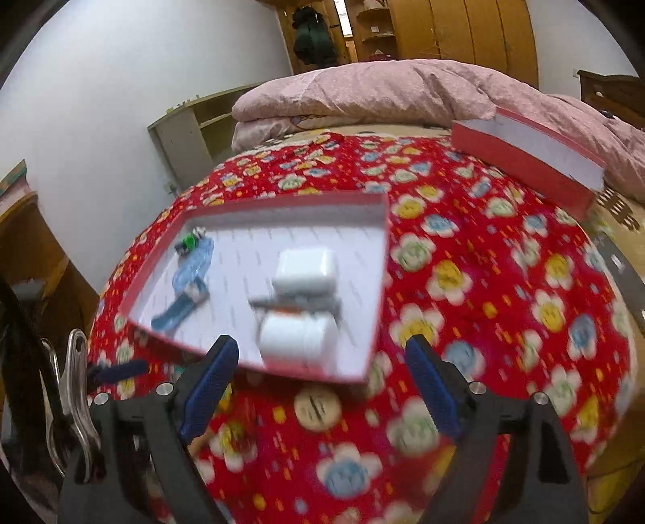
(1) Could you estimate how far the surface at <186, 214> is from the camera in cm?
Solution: Roughly 31.2 centimetres
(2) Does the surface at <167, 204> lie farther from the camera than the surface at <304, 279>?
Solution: Yes
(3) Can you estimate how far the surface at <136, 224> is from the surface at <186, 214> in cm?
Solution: Roughly 126.6 centimetres
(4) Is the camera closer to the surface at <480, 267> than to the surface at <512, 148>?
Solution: Yes
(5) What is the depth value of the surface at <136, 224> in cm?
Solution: Roughly 116.0 centimetres
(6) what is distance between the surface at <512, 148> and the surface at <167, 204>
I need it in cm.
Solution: Roughly 172.5 centimetres
